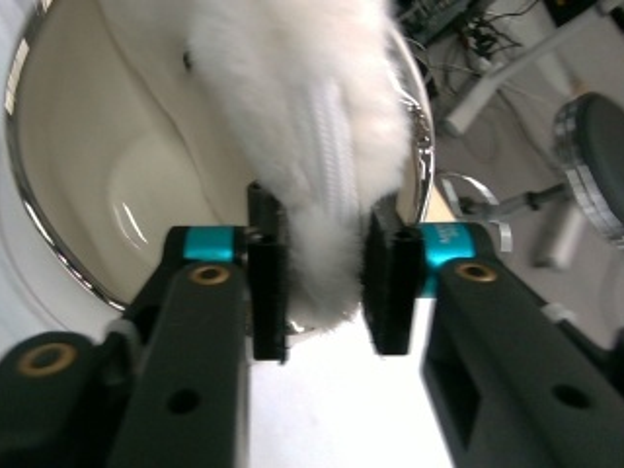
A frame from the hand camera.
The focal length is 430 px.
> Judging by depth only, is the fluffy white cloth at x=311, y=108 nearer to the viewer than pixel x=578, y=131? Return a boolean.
True
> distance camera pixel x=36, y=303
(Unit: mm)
156
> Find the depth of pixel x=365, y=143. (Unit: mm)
100
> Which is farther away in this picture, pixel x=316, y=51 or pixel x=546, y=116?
pixel x=546, y=116
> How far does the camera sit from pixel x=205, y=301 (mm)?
66
